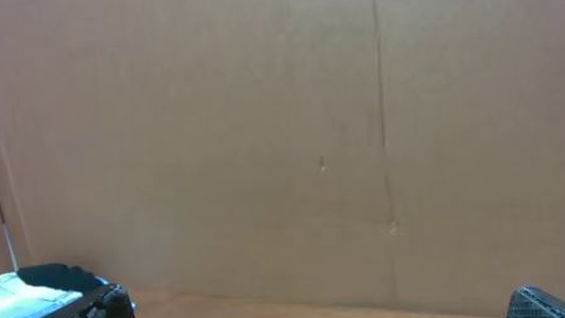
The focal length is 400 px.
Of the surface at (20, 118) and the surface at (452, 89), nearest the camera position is the surface at (452, 89).
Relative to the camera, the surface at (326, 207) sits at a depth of 65 cm.
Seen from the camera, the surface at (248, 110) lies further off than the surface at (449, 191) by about 9 cm.
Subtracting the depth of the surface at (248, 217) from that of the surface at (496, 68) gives -19 cm.
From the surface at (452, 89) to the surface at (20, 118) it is 85 cm.
